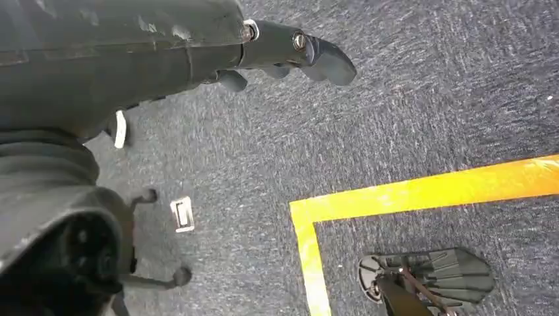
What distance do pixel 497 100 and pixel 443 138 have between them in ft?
0.30

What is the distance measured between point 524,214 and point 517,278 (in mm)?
95

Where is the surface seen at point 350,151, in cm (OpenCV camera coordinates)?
(14.4, -1.6, 57.9)

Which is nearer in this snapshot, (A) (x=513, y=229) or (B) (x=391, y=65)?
(A) (x=513, y=229)

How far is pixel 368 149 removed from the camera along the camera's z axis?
21.87 inches

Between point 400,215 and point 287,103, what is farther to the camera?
point 287,103

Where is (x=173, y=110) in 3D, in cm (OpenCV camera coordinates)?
(-35.2, -16.2, 95.2)

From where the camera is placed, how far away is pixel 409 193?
510 millimetres

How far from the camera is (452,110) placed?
47.3cm

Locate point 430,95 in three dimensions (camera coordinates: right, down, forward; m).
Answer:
(0.262, -0.111, 0.493)

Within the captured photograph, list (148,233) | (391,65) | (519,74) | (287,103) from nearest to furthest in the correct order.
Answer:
(519,74)
(391,65)
(287,103)
(148,233)

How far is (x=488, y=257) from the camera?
0.44 meters

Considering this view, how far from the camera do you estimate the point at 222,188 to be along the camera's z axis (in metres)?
0.81

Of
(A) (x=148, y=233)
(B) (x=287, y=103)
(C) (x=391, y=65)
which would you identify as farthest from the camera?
(A) (x=148, y=233)

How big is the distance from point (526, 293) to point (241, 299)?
2.015ft

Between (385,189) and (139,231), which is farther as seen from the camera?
(139,231)

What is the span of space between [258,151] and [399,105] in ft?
1.15

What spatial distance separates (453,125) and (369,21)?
256mm

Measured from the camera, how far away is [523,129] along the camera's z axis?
0.42 m

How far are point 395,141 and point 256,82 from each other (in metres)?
0.38

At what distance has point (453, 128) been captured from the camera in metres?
0.47

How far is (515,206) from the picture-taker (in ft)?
1.39

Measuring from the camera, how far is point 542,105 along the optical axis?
0.41 meters
